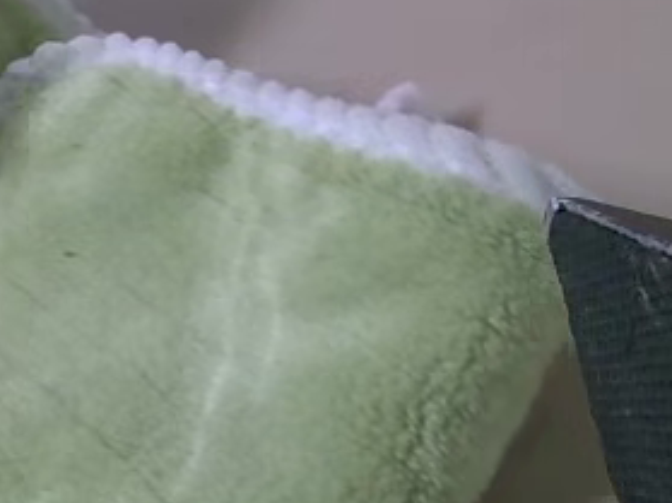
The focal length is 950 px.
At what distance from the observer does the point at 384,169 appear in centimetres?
16.5

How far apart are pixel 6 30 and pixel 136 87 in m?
0.049

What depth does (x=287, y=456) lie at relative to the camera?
13.9 centimetres

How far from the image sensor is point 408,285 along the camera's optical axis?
0.487ft

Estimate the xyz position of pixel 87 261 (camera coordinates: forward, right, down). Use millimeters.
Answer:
(181, -48, 2)

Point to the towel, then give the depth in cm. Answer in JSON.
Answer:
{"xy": [205, 379], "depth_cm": 15.6}

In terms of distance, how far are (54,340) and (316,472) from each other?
2.42 inches

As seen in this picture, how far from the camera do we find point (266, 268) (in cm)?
16.4

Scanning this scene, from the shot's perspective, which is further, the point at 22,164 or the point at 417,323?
the point at 22,164

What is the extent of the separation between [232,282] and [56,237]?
44mm

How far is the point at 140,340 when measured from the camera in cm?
16.5

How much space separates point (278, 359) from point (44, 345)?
4.9 centimetres

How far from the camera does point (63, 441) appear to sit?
0.156 metres

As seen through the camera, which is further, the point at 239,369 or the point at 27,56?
the point at 27,56

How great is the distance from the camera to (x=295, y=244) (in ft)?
0.540

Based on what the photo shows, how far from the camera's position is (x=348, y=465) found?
135mm

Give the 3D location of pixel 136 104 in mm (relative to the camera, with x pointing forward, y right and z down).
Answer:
(203, -43, -32)
